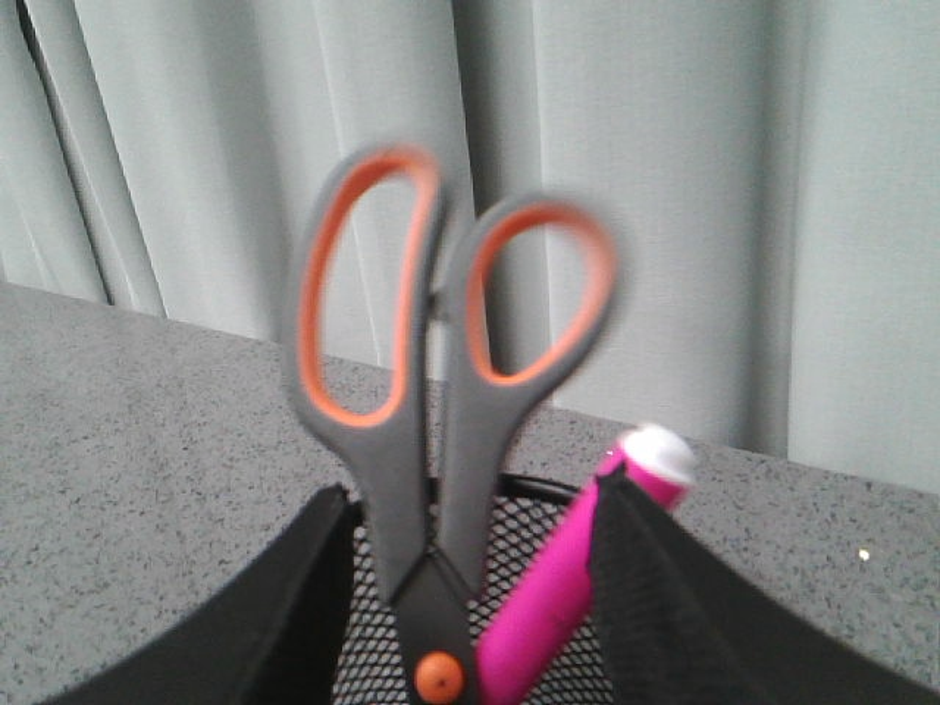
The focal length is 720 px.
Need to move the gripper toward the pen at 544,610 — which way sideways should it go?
right
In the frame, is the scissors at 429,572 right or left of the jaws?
left
